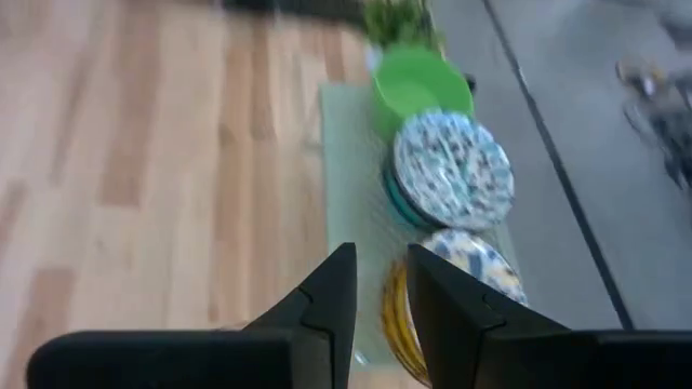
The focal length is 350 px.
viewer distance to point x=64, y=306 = 36.1 centimeters
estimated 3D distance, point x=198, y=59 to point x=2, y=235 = 33.9 centimeters
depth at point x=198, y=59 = 54.7 centimeters
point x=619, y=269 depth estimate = 64.3 centimeters
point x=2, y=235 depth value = 37.2 centimeters
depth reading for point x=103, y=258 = 39.0 centimeters
